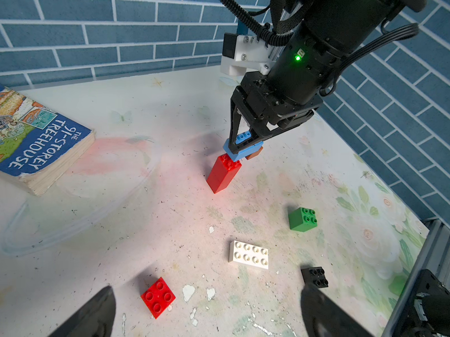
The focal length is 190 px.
<question>What's the distance from the claw tips to the light blue brick near column 239, row 152? Give it in cm. Digits only.</question>
<answer>20.2</answer>
<question>What's the distance from the claw tips to the book? Give it in cm. Digits only.</question>
<answer>37.6</answer>
<question>What's the distance from the claw tips to the tall red brick near column 224, row 175? Give it in cm. Digits only.</question>
<answer>24.0</answer>
